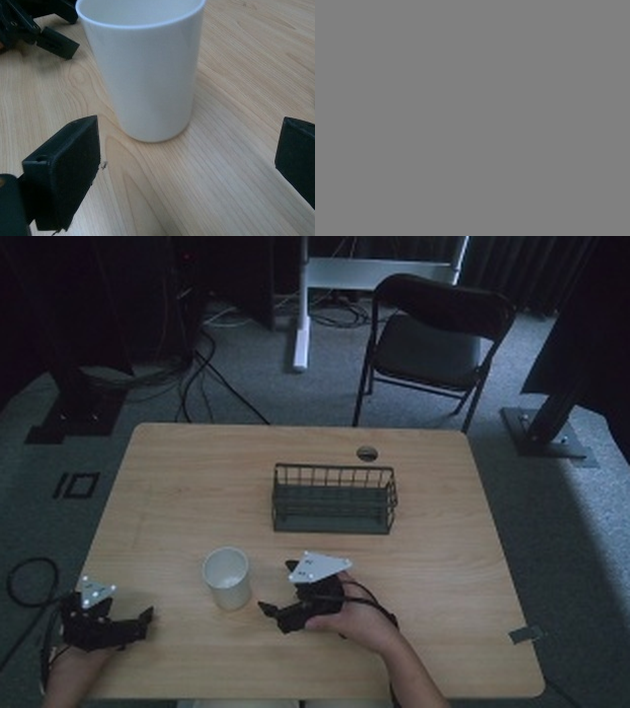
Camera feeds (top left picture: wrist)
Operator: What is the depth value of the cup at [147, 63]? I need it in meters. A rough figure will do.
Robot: About 0.12 m.
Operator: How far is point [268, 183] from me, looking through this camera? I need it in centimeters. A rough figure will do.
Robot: Estimated at 15 cm.
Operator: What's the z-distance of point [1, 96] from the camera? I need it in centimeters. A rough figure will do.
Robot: Point [1, 96] sits about 23 cm away.
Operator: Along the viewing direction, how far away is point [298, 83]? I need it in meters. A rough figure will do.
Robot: 0.22 m or so.
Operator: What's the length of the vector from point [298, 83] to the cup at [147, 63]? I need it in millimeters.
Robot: Roughly 178 mm.
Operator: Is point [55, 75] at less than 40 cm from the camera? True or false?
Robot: True
